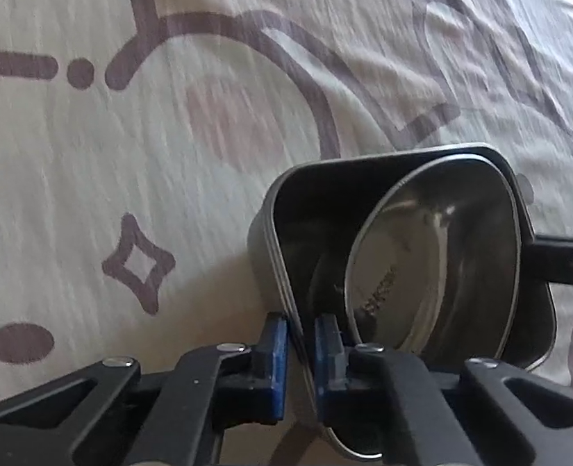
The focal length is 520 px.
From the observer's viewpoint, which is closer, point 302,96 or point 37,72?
point 37,72

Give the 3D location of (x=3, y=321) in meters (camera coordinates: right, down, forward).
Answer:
(-0.103, 0.033, 0.168)

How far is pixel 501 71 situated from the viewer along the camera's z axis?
0.347 meters

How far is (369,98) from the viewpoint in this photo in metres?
0.275

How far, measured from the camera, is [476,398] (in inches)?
3.29

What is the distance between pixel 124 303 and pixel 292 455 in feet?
0.310

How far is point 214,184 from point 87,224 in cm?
5.8

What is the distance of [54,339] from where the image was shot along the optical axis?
0.176 meters

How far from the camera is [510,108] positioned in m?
0.338

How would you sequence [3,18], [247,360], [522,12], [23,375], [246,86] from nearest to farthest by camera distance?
[247,360], [23,375], [3,18], [246,86], [522,12]

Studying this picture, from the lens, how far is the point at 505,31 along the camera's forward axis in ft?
1.195

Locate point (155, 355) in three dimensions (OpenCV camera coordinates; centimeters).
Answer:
(-5.0, 4.8, 19.3)

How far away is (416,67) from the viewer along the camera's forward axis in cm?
29.9

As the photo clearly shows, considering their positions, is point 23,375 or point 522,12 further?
point 522,12

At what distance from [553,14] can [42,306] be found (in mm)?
484

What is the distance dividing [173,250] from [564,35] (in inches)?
16.73

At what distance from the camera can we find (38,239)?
18.1 centimetres

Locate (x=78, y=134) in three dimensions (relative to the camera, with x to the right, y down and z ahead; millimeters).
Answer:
(-85, -39, 198)

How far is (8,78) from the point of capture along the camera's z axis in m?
0.188

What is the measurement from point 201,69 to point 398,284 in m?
0.132

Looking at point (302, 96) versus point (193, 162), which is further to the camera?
point (302, 96)

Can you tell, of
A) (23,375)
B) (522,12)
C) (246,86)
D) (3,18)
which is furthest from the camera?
(522,12)

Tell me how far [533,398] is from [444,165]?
0.134 meters
